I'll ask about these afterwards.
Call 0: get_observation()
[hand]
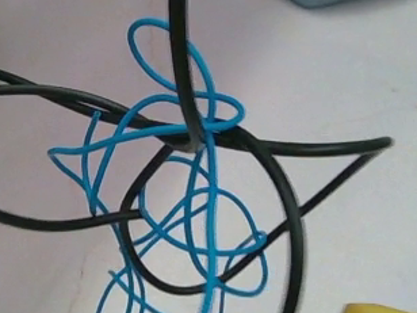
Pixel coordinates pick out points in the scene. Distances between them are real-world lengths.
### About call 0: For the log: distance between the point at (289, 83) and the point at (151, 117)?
Roughly 121 millimetres.

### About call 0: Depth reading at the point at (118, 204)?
Roughly 307 millimetres.

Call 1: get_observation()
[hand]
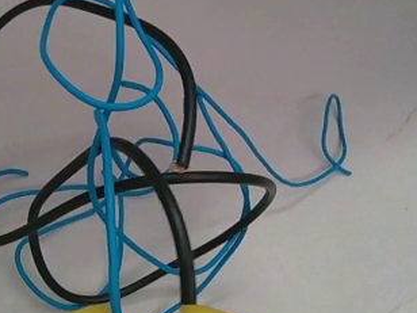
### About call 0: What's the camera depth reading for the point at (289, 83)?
Roughly 422 millimetres.

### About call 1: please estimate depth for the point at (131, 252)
Roughly 205 millimetres.

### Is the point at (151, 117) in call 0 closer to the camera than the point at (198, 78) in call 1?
No.

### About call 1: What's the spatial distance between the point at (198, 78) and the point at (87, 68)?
Roughly 54 millimetres.

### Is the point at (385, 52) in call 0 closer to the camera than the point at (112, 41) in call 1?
No.

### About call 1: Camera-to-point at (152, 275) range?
Roughly 201 millimetres.

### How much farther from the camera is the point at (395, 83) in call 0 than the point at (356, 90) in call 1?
159 millimetres.

